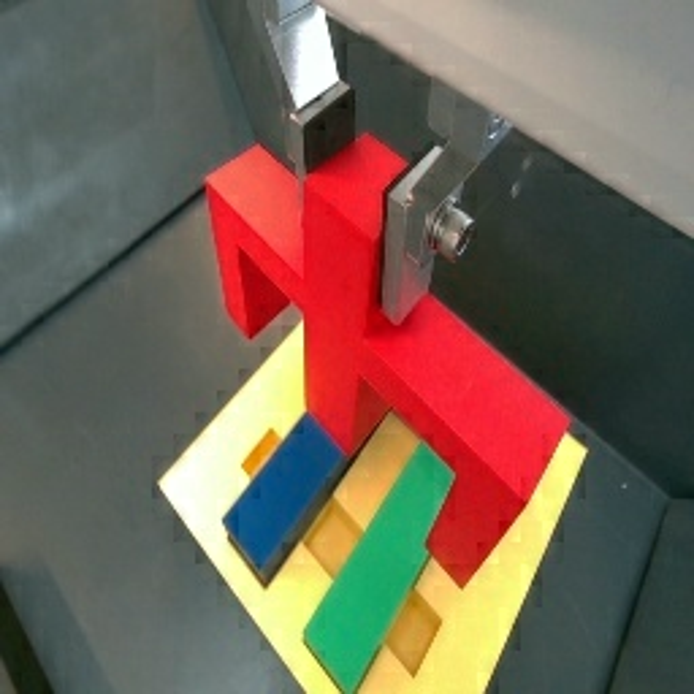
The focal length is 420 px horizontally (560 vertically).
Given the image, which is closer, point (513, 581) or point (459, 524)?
point (459, 524)

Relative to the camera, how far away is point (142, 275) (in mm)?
461

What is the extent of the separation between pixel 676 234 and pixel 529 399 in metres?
0.247

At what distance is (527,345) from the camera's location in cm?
41.0

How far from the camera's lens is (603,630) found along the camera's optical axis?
31.9 cm

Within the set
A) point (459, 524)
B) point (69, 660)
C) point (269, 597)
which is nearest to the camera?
point (459, 524)

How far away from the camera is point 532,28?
62 mm

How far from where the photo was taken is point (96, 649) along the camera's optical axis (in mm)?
306

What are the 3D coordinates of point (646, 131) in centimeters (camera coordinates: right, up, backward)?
(4.3, 2.2, -5.8)

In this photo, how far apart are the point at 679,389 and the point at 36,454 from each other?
0.537 meters

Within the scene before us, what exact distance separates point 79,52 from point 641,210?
540mm

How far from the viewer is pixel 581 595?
1.080ft

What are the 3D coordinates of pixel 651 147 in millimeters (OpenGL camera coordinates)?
(44, 21, -59)

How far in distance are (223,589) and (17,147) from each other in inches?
15.12

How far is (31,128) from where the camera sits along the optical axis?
0.425 metres

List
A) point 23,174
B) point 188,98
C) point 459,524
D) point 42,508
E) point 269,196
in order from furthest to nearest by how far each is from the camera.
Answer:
point 188,98 > point 23,174 > point 42,508 > point 269,196 > point 459,524

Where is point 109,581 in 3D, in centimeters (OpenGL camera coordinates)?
(-17.8, -13.7, -32.6)

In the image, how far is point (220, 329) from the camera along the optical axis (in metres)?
0.432

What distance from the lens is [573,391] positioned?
0.393 m

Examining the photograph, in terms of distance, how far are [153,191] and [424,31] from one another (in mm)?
479

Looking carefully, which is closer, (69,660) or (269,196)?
(269,196)

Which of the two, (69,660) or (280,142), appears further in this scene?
(280,142)

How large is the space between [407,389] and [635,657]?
29.1cm
